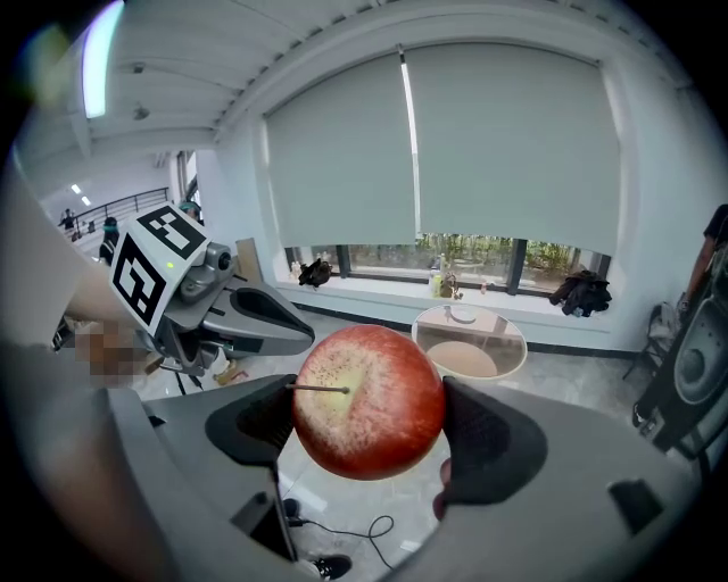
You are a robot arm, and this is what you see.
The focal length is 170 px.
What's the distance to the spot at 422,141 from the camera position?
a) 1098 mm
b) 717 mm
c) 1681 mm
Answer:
a
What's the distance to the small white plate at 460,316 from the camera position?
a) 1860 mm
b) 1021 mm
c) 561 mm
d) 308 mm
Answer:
b
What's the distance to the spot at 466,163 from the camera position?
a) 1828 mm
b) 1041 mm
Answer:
b
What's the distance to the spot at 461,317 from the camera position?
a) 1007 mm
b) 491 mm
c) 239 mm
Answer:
a
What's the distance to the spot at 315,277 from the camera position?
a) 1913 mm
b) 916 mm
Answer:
a
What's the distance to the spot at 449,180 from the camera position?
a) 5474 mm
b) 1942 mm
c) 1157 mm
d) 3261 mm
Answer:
c
